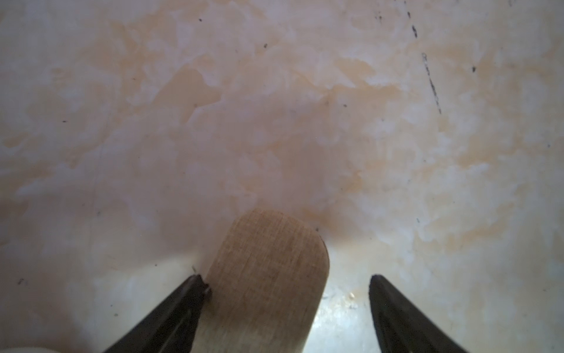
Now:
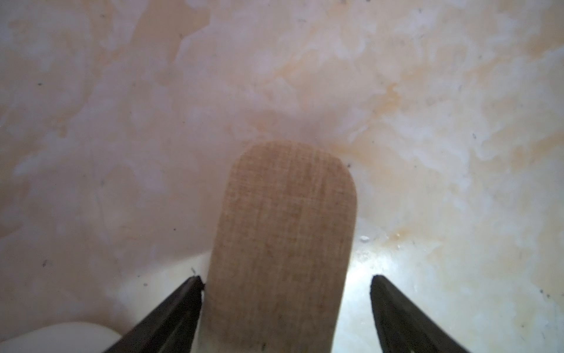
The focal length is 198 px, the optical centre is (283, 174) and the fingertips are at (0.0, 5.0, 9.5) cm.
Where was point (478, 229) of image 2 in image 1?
[418, 299]
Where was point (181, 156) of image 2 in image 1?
[176, 200]
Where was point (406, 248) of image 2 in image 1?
[358, 308]
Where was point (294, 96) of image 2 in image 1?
[279, 166]
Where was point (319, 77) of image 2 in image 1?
[301, 155]
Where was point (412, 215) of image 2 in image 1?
[365, 279]
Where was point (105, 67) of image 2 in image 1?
[125, 117]
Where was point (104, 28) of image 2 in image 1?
[132, 88]
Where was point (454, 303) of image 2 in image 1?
out of view
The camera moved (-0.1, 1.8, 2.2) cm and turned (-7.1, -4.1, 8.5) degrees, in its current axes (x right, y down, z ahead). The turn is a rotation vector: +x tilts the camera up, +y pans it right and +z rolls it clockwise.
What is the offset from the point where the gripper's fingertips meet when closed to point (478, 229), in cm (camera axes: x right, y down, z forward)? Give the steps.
Same point in image 1: (418, 299)
Lens distortion: small
Without the rotation = (418, 299) rotated by (7.1, 4.1, -8.5) degrees = (446, 251)
Shift in x = 446 - 478 = -32 px
Pixels from centre = 446 - 283 = 163 px
Depth = (focal length * move right - pixels from centre * move ahead) / shift = (198 * (-0.1) - 163 * 2.2) / (-32) = (-19.8 - 358.6) / (-32) = -378.4 / (-32) = 11.8 cm
Right of the camera ~ 11.6 cm
Down from the camera ~ 3.1 cm
Offset = (right, down, depth) - fingertips = (11.6, 3.1, 11.8) - (0.0, 5.0, 9.5) = (11.6, -1.9, 2.3) cm
Between the fingers? no
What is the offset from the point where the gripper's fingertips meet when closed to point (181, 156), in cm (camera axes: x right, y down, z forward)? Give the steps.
Same point in image 1: (176, 200)
Lens distortion: small, but non-square pixels can throw off triangulation
Depth by eye ~ 10.6 cm
Right of the camera = (x - centre x) * depth / focal length = (181 - 283) * 10.6 / 198 = -5.5 cm
Down from the camera = (y - centre y) * depth / focal length = (156 - 174) * 10.6 / 198 = -1.0 cm
Offset = (right, down, depth) - fingertips = (-5.5, -1.0, 10.6) - (0.0, 5.0, 9.5) = (-5.5, -6.0, 1.1) cm
Between the fingers? no
